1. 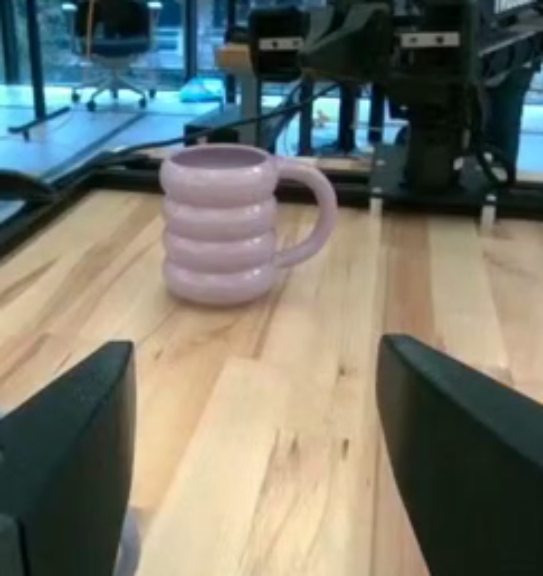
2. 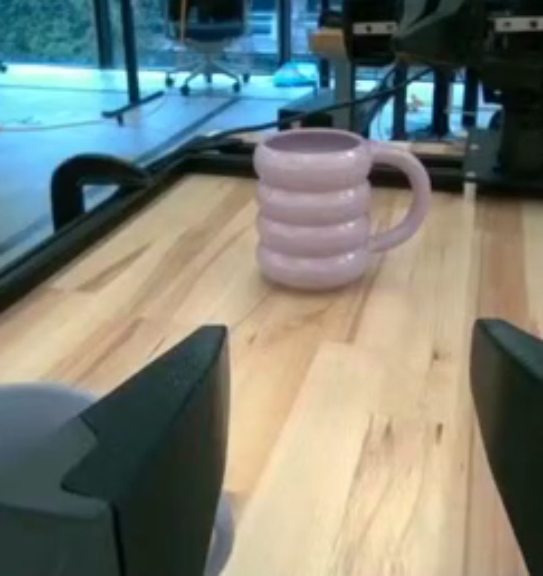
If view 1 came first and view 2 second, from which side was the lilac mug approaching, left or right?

left

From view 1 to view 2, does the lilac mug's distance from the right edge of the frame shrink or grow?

shrink

